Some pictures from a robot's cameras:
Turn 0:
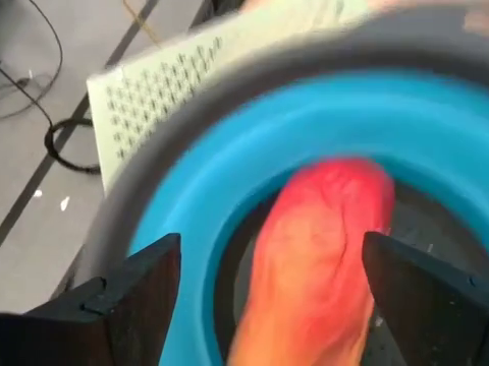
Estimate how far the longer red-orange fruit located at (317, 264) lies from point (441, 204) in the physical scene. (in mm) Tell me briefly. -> I get 83 mm.
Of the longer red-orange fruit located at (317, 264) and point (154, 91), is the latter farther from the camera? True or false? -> true
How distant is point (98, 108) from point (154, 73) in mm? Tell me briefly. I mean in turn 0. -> Somewhere around 52 mm.
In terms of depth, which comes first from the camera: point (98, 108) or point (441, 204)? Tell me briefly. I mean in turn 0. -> Looks like point (441, 204).
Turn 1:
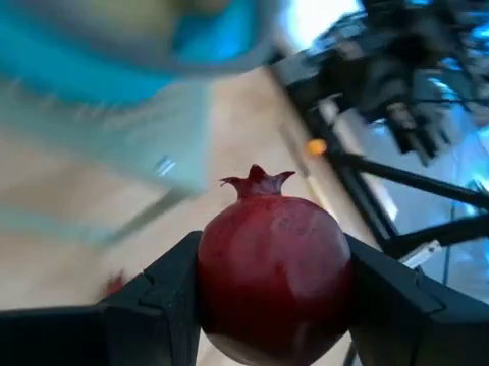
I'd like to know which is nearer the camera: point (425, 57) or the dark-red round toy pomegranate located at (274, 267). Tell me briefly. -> Pretty sure it's the dark-red round toy pomegranate located at (274, 267).
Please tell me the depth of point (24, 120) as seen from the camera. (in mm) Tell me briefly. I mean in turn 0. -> Close to 1820 mm.
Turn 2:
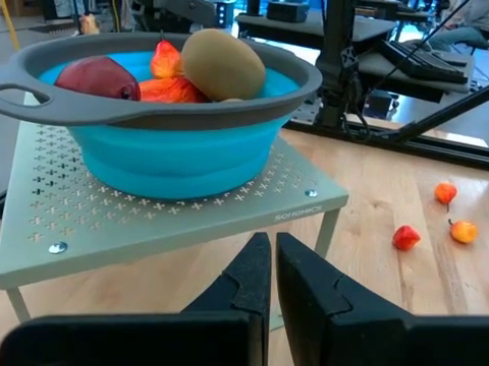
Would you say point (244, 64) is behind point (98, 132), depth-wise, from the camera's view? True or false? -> true
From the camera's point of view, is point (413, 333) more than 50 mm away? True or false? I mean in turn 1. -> true
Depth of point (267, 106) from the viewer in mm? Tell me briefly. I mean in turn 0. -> It's 153 mm away.
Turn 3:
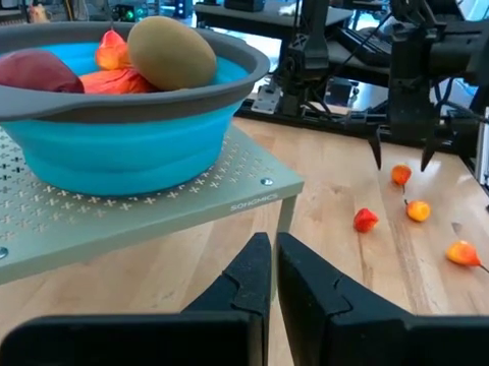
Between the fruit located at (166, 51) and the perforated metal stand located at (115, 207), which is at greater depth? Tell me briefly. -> The fruit, I'd say.
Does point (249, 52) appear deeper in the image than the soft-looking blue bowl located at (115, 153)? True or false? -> true
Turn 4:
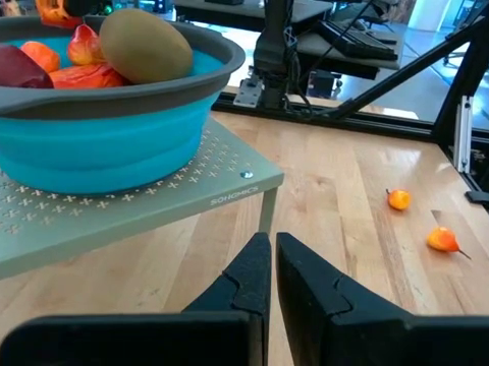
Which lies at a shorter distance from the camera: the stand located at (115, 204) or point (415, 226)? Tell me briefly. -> It looks like the stand located at (115, 204) is nearer.
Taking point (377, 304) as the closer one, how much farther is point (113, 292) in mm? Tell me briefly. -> 264 mm.
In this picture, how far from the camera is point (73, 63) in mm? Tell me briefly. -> 269 mm from the camera.
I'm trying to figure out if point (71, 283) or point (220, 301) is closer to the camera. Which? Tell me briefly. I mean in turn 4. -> Going with point (220, 301).
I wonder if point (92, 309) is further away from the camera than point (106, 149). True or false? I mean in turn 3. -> true
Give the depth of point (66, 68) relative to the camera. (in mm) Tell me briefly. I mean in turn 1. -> Depth: 137 mm.
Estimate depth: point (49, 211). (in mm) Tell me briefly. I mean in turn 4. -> Somewhere near 192 mm.
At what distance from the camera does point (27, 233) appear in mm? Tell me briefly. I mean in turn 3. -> The camera is 178 mm from point (27, 233).
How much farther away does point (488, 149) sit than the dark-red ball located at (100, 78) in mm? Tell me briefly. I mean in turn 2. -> 510 mm, approximately.
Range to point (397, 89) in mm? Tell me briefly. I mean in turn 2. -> Roughly 1009 mm from the viewpoint.
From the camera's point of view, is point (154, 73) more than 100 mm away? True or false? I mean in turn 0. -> true
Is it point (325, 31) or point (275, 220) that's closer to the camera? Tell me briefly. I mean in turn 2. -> Going with point (275, 220).
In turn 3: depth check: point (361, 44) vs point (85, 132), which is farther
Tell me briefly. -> Point (361, 44) is deeper.
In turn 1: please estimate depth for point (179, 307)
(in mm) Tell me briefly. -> 67 mm, roughly.
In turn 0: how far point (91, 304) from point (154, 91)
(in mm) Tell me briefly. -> I get 224 mm.
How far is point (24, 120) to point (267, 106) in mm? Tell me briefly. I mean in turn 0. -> Approximately 2106 mm.
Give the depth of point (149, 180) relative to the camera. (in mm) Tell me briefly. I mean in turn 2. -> Estimated at 195 mm.
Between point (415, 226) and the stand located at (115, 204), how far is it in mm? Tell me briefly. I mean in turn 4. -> ~408 mm
